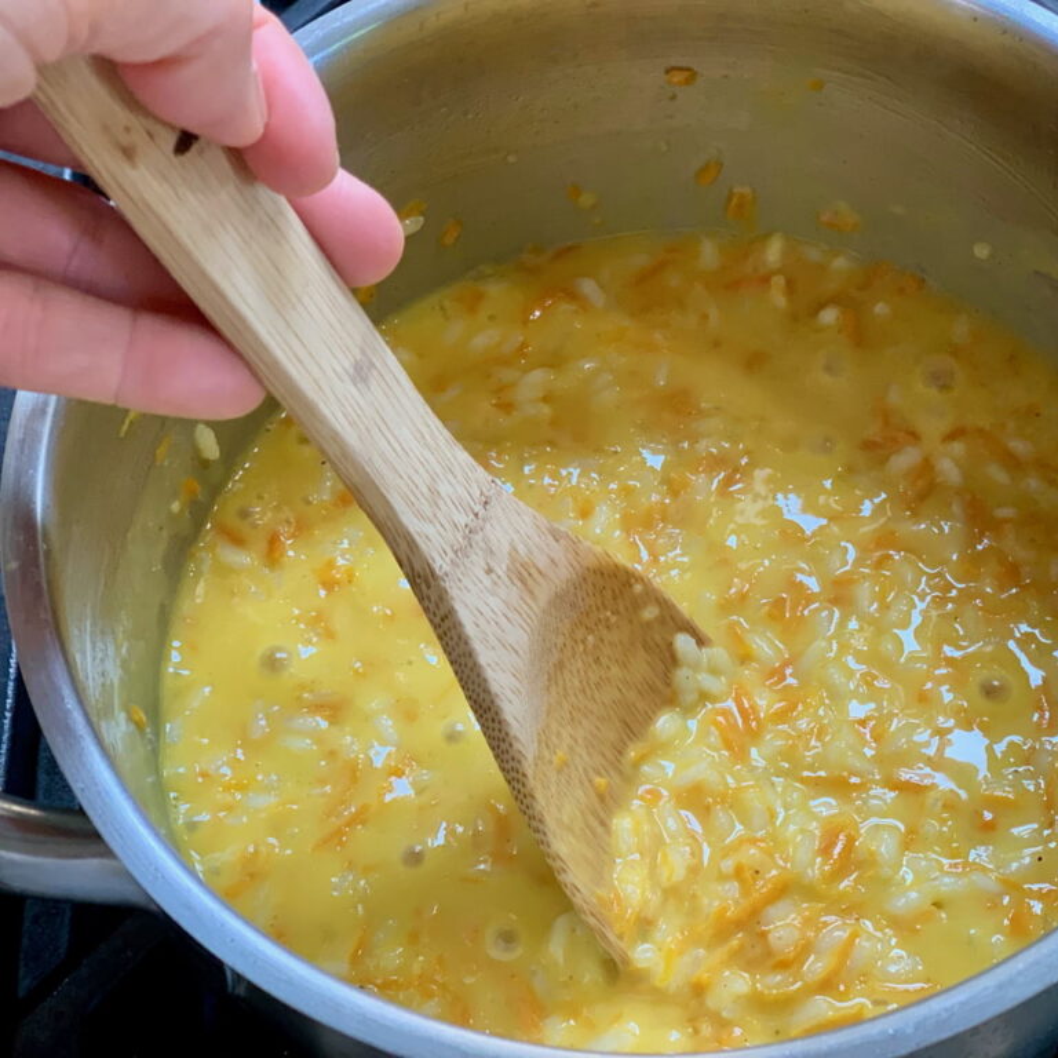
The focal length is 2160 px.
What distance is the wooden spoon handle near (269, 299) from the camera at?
approximately 0.39 meters
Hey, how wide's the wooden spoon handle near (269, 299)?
approximately 0.02 meters
